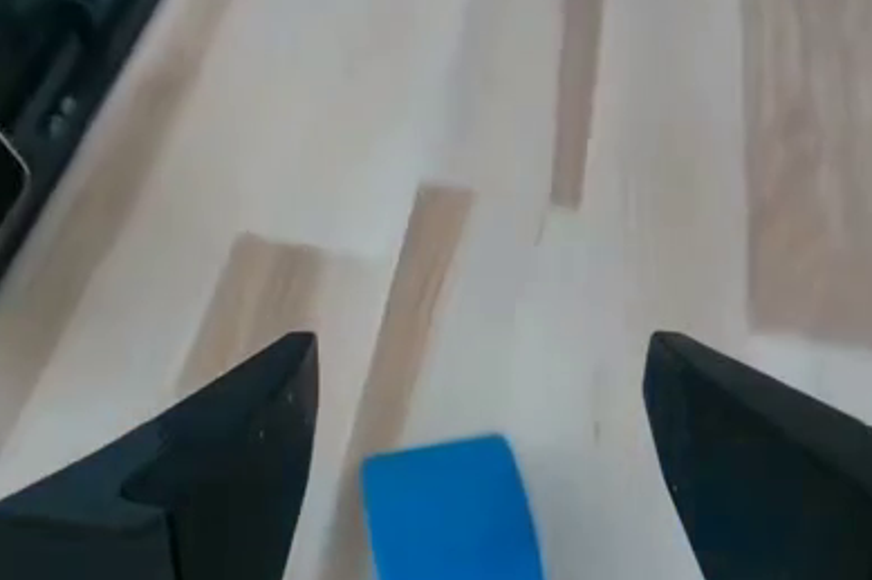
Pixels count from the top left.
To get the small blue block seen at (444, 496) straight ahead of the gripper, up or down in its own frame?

down

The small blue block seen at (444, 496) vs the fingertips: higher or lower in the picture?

lower

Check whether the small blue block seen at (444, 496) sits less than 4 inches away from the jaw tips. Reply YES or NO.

YES

